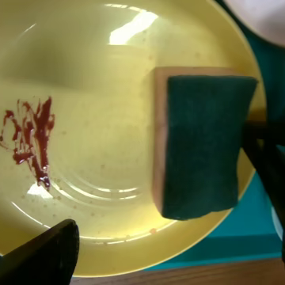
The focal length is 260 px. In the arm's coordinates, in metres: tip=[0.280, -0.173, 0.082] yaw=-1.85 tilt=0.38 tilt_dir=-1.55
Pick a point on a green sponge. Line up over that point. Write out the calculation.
Green sponge: pixel (199, 143)
Where the gripper would land: (134, 151)
Gap right in the image: about 0.034 m
Gap up in the image: about 0.013 m
Image right, in the arm's axes = (cos(yaw), sin(yaw)) = (cos(-1.85), sin(-1.85)) = (-0.276, -0.961)
Image up, in the arm's axes = (-sin(yaw), cos(yaw)) = (0.961, -0.276)
Move = gap right * image right + gap up * image up = 0.034 * (-0.276, -0.961) + 0.013 * (0.961, -0.276) = (0.003, -0.036) m
Target = tip + move = (0.280, -0.173) + (0.003, -0.036) = (0.283, -0.209) m
Length of the move = sqrt(0.003^2 + (-0.036)^2) = 0.036 m
Lined up before moving (within 0.02 m)? 0.036 >= 0.02, so no
